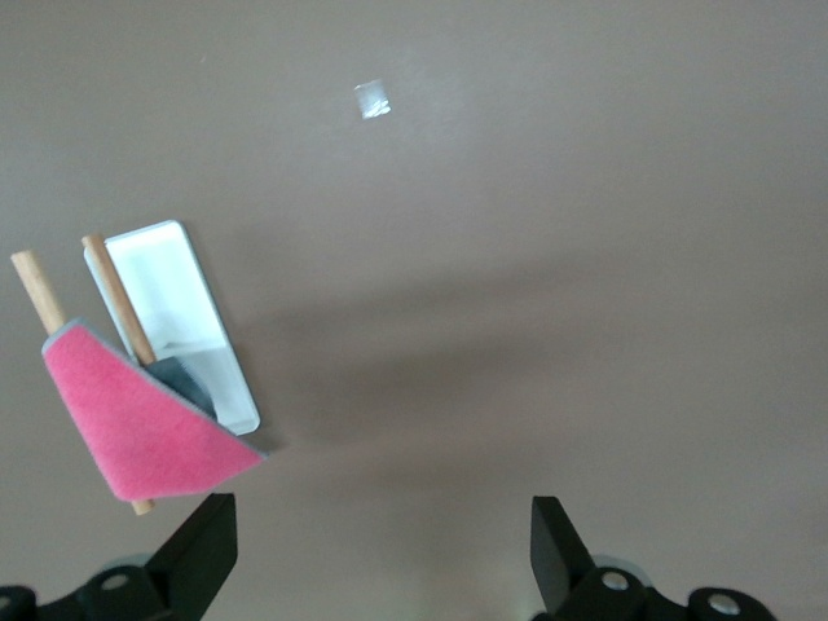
Input: How far in front of the end effector tip, along its axis, is the small white scrap at (371, 97) in cm? Digits only.
Output: 33.2
Input: Estimate depth: the fabric at (157, 446). Give it in cm. Digits only.
Output: 44.4
Input: The small white scrap at (371, 97) is on the left or the right of the end effector?
Output: left
Input: Do I correct left or right to get aligned with the fabric at (157, 446)?
Output: left
